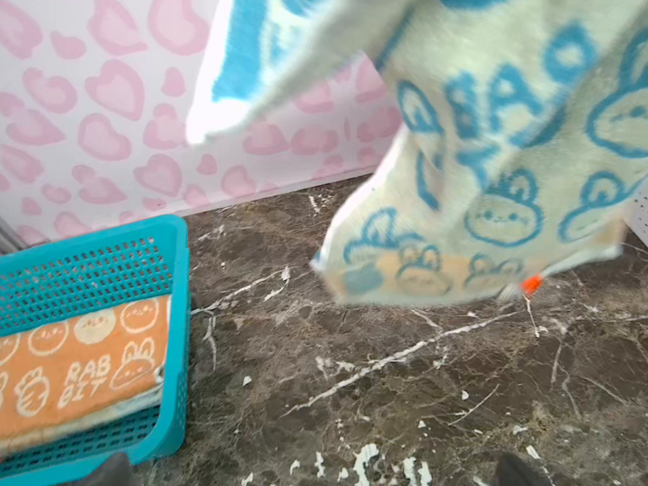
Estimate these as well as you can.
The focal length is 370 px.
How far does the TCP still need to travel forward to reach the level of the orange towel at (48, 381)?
0.262 m
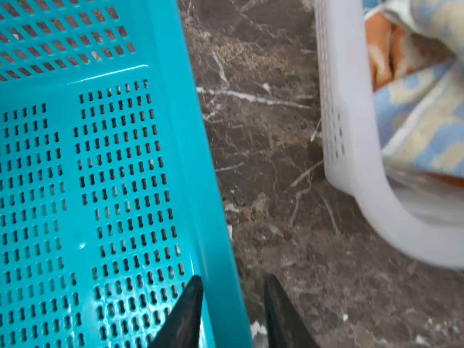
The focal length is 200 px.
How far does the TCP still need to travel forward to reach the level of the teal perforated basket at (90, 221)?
0.073 m
